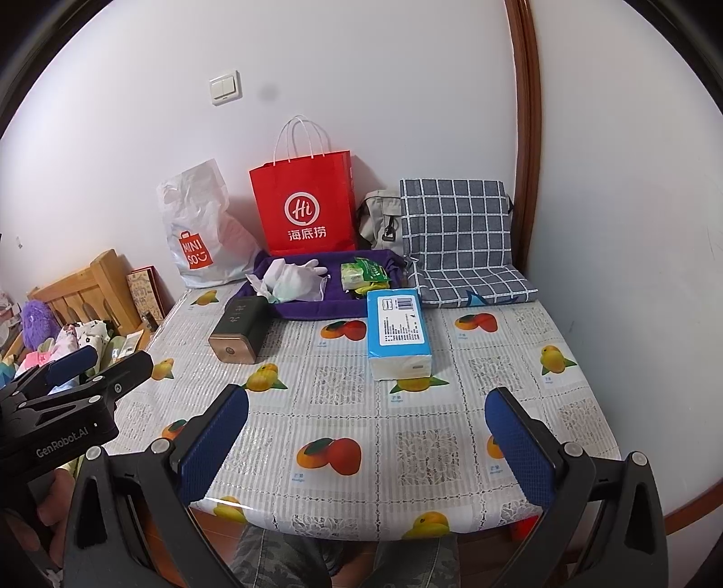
**Question:** How far into the scene is the point at (363, 302), counting from the camera? Reply in plain English.
**Answer:** Roughly 0.517 m from the viewpoint.

**Question:** does the point at (544, 181) exceed 0.3 m in distance from the camera
**Answer:** Yes

**Question:** How far off is the point at (292, 215) from whoever took this picture? Reply in plain English.
**Answer:** Roughly 0.628 m.

**Question:** Distance, the point at (167, 435) to the point at (292, 215)? Reply in plain English.
**Answer:** My estimate is 0.541 m.

**Question:** What's the range from the camera to the point at (167, 435)? Reply in plain English.
**Answer:** It's about 0.329 m away.

**Question:** How far back from the lens is the point at (362, 377)? Reply in plain English.
**Answer:** 0.419 m from the camera.

**Question:** am i right that the point at (457, 153) is further from camera than the point at (498, 528)
**Answer:** Yes

**Question:** If you measured straight from the point at (457, 153) to the point at (544, 181) with a ruler, what would you get? Reply in plain English.
**Answer:** 0.253 m

